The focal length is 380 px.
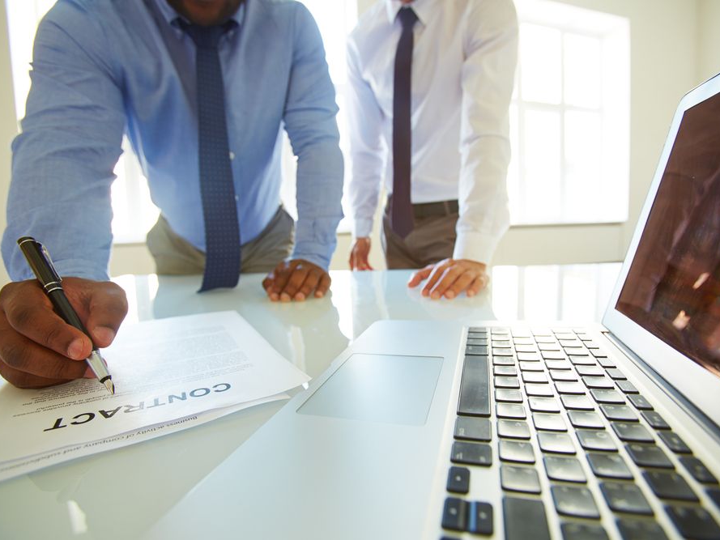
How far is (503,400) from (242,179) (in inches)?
40.3

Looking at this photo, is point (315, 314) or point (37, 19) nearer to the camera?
point (315, 314)

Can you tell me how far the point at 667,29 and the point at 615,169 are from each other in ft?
5.15

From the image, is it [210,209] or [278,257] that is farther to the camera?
[278,257]

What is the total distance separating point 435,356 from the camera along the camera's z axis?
1.22 ft

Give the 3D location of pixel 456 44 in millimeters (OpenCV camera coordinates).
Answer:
(309, -720, 1201)

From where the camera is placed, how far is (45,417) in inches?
12.1

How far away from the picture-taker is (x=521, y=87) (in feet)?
14.1

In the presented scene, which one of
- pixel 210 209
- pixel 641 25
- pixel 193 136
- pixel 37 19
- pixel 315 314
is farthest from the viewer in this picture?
pixel 641 25

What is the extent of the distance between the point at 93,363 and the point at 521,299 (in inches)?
24.9

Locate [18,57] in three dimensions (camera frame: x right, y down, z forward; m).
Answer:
(-2.73, -1.69, 3.08)

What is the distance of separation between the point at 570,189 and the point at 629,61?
1472 mm

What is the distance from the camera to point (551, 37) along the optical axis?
4.34 m

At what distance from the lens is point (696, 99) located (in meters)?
0.35

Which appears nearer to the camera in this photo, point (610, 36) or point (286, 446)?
point (286, 446)

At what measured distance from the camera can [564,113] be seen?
4.46 metres

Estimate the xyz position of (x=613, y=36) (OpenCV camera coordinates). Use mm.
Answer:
(2980, -2748, 4361)

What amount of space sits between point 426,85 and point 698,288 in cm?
121

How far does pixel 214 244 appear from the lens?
829mm

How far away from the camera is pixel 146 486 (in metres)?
0.22

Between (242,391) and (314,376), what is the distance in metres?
0.07

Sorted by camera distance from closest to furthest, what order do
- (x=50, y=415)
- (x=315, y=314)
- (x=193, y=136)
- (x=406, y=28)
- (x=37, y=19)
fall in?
1. (x=50, y=415)
2. (x=315, y=314)
3. (x=193, y=136)
4. (x=406, y=28)
5. (x=37, y=19)

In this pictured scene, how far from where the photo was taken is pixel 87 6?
2.66ft
